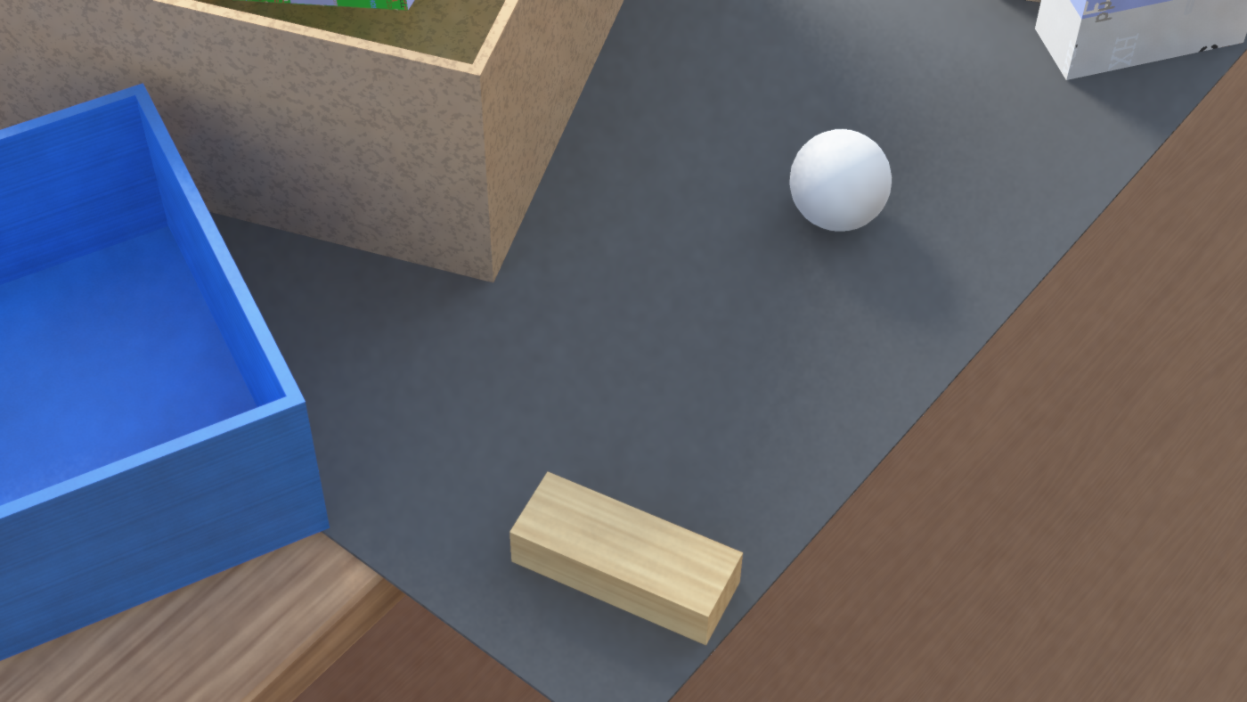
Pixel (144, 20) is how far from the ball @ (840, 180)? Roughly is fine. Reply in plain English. 29 cm
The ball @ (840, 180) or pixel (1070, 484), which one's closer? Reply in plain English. It's the ball @ (840, 180).
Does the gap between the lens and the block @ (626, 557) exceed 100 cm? No
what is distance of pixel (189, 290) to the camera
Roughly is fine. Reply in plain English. It's roughly 84 cm from the lens.
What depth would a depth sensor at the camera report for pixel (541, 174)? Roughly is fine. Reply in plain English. About 88 cm.
